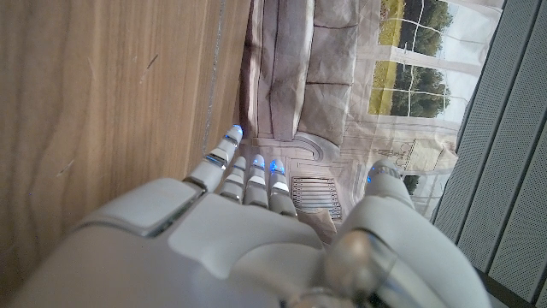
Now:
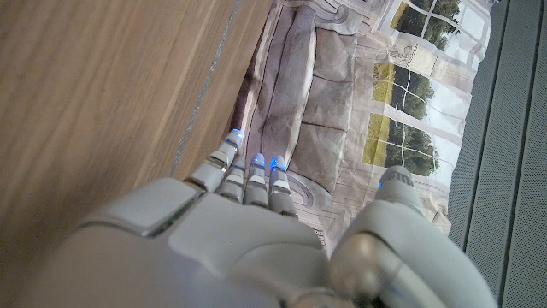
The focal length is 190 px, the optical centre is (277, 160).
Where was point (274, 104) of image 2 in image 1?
[277, 68]
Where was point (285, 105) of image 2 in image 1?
[288, 66]
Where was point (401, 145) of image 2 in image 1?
[408, 90]
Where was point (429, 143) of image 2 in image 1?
[440, 81]
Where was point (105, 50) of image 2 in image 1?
[151, 119]
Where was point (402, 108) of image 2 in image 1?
[411, 47]
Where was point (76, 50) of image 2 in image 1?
[140, 132]
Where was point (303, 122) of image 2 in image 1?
[307, 83]
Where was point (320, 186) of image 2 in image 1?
[329, 140]
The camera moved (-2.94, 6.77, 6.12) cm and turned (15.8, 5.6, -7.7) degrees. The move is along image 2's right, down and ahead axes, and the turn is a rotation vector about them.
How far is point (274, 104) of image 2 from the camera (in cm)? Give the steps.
In image 1: (277, 68)
Lens distortion: small, but non-square pixels can throw off triangulation
Estimated depth ≈ 64.4 cm
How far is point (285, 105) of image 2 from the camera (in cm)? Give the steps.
In image 1: (288, 66)
Lens distortion: small, but non-square pixels can throw off triangulation
Estimated depth ≈ 64.5 cm
